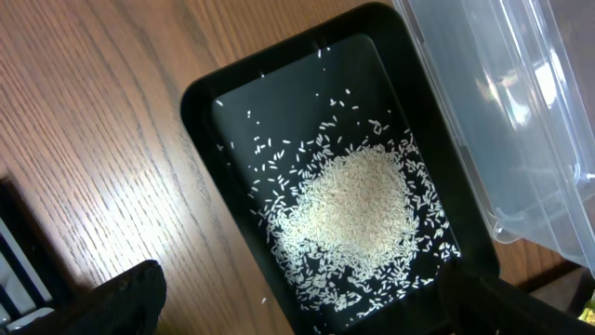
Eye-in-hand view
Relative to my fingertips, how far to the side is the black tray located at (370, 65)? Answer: Right 6cm
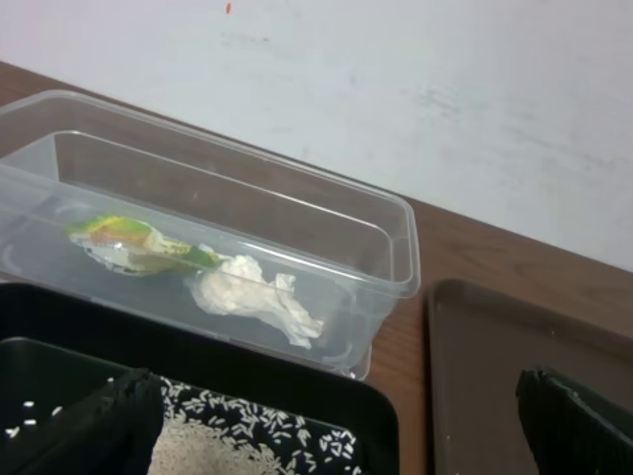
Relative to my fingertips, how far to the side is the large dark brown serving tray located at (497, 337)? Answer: Right 16cm
